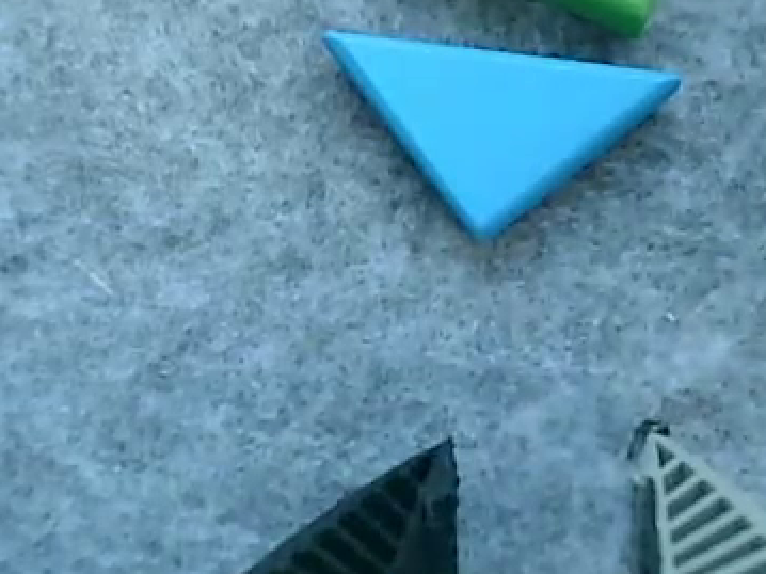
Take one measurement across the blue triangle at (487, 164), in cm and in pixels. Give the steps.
True size ≈ 2.4 cm
Edges: (479, 235), (502, 51)
Size in the image = √((502 − 479)² + (235 − 51)²) = 185 px
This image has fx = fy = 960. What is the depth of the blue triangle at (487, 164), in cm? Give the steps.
Depth = focal length × true size / size in the image = 960 × 2.4 / 185 = 12.5 cm
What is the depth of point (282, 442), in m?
0.127
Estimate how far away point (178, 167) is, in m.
0.129
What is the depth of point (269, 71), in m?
0.130
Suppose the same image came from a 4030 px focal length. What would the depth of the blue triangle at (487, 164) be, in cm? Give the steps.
Depth = focal length × true size / size in the image = 4030 × 2.4 / 185 = 52.3 cm
